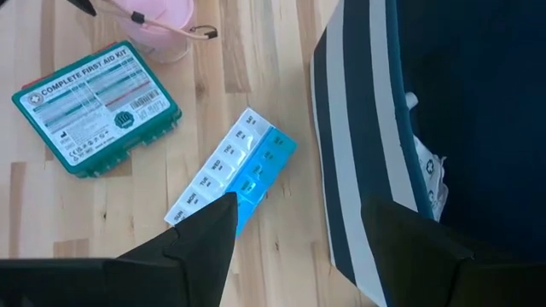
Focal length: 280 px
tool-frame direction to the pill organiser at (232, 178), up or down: Down
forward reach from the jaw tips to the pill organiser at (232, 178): 24.3 cm
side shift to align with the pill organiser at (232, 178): Left 6.5 cm
